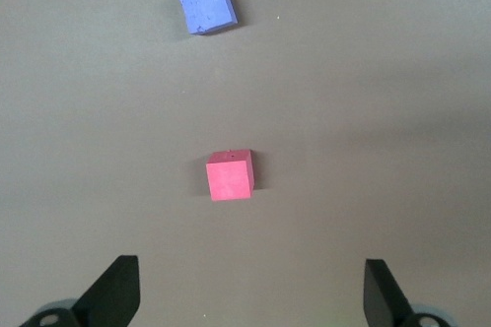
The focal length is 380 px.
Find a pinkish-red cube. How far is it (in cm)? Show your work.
Location: (231, 176)
Opposite edges: (228, 150), (232, 199)
Span in the image = √((232 − 228)² + (199 − 150)²) = 49 px
Real span ≈ 7.6 cm
Distance = focal length × real span ÷ span in the image = 380 × 7.6 ÷ 49 = 58.9 cm
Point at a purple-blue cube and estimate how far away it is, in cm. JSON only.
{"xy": [206, 5], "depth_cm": 50.7}
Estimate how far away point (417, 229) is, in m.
0.637
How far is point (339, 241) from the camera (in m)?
0.646
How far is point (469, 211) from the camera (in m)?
0.626
